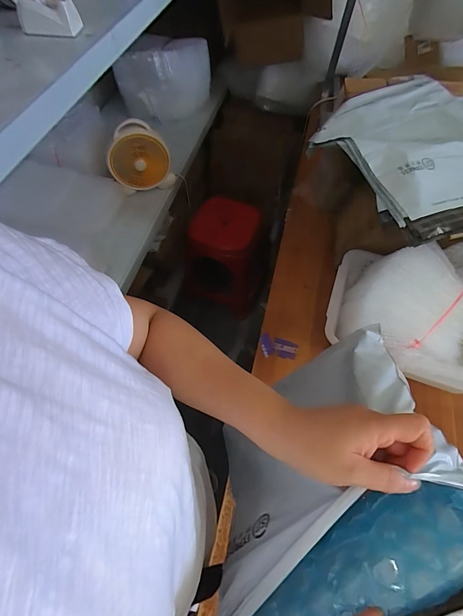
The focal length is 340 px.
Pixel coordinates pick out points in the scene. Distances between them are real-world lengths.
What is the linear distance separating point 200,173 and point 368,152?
1.314 m

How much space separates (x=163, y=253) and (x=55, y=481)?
125.0 centimetres

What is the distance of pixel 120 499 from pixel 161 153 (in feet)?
3.935

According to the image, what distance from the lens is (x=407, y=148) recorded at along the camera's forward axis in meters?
0.640

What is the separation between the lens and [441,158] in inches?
25.33

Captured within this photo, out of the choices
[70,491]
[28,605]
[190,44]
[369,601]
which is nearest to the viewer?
[28,605]

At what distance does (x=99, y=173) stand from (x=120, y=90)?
2.084 ft

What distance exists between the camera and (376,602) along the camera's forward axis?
0.282 metres

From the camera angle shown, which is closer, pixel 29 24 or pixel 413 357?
pixel 413 357

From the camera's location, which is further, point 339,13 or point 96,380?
point 339,13

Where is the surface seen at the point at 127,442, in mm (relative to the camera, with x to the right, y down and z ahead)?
(-71, 92, 231)

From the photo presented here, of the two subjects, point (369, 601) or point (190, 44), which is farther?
point (190, 44)

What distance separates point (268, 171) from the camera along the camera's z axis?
65.91 inches

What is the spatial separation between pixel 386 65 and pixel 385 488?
5.156ft

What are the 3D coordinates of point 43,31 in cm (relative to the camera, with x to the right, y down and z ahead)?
(-40.9, -60.1, 73.1)

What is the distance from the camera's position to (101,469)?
212 millimetres

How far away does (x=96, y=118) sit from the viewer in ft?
3.968

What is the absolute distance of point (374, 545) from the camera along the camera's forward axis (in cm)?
30.6

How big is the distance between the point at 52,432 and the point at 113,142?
1.164m

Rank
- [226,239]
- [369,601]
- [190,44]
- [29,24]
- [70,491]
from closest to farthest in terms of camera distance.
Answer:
[70,491] < [369,601] < [29,24] < [226,239] < [190,44]

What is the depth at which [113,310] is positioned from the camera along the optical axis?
31.8 centimetres

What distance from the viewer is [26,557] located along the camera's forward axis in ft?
0.547

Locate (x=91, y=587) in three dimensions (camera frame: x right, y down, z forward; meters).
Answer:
(-0.077, 0.155, 0.186)
